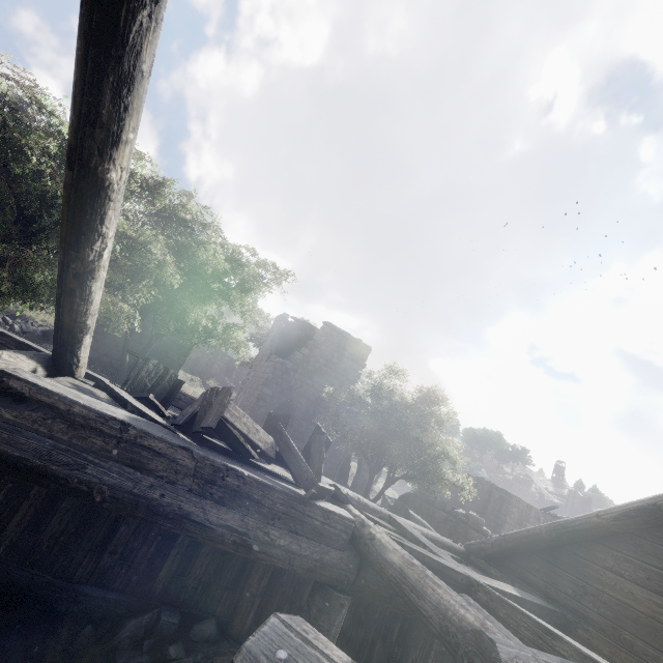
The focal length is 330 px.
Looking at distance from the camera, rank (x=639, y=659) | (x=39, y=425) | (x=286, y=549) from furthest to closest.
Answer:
(x=639, y=659) > (x=286, y=549) > (x=39, y=425)

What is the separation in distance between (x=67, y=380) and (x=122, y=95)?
3952 mm

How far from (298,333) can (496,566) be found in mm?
19603

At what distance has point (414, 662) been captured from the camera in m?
4.80

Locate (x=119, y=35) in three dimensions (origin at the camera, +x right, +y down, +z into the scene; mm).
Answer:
(-1394, -1946, 2182)

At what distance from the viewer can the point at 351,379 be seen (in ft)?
76.1

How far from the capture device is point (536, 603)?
18.1 ft

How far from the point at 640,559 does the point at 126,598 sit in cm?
856

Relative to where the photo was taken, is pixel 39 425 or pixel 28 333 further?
pixel 28 333

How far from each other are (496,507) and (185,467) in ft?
77.1

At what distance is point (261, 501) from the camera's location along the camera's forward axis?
395cm

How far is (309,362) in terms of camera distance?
72.0 ft

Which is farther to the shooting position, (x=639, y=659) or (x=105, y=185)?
(x=639, y=659)

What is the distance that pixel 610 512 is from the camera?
5957 mm

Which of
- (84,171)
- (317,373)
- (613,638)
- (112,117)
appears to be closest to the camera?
(112,117)

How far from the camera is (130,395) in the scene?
15.2ft

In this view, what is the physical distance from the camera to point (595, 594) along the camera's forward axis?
5.75 m

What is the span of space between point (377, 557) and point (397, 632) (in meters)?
5.25

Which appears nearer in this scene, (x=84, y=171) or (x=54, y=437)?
(x=84, y=171)

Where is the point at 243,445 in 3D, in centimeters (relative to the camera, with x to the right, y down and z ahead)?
(-118, 155, 448)

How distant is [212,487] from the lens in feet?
12.3

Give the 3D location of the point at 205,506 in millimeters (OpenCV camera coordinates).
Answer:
(-1399, 1941, 3686)

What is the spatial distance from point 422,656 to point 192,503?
4117 mm
